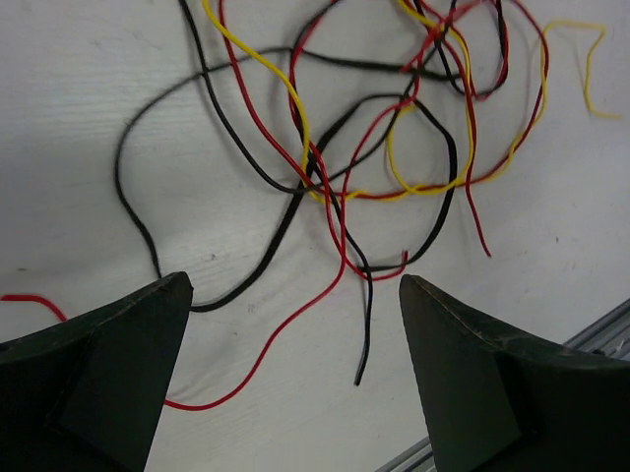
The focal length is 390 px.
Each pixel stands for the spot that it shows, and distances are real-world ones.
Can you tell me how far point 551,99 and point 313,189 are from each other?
293 mm

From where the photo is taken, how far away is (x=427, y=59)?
0.288 metres

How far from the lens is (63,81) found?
7.03 inches

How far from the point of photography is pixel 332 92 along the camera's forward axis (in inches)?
9.96

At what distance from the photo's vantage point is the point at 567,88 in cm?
39.1

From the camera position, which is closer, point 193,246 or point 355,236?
point 193,246

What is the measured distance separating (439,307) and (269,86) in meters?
0.176

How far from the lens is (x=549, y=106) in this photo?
0.382m

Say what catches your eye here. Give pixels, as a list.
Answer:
- black wire (368, 324)

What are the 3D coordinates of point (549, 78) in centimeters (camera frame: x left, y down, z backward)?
(-23.6, -15.7, -37.2)

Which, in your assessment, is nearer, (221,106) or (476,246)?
(221,106)

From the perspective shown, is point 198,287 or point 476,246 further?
point 476,246

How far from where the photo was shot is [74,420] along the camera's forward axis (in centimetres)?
8.0

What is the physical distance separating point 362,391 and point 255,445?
0.324ft

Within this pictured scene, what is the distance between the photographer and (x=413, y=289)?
132 millimetres

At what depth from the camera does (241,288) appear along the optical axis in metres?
0.247

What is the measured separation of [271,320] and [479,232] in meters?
0.215

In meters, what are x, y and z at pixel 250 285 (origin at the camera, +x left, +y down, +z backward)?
(0.037, 0.030, -0.251)
